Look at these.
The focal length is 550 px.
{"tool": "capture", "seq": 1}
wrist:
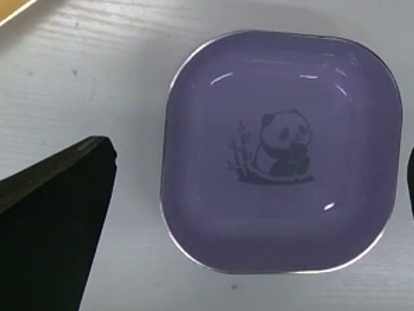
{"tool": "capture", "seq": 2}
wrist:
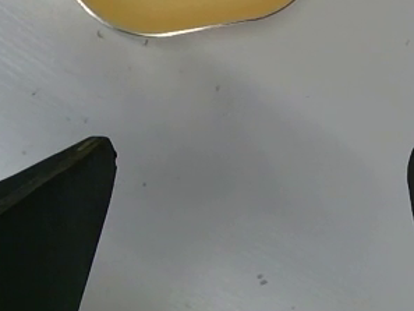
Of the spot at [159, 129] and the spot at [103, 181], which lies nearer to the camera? The spot at [103, 181] is nearer the lens.
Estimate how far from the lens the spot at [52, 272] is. About 12.1 centimetres.
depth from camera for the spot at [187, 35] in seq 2 32.7 centimetres, roughly.
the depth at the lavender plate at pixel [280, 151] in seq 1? 35.2 centimetres, roughly.
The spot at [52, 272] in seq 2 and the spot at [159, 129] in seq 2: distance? 22.2 centimetres
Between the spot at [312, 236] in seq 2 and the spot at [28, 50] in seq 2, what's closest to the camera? The spot at [28, 50] in seq 2 is nearer.
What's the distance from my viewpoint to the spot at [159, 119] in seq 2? It's about 33.8 centimetres away.
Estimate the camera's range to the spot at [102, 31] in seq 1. Looks like 33.0 centimetres.
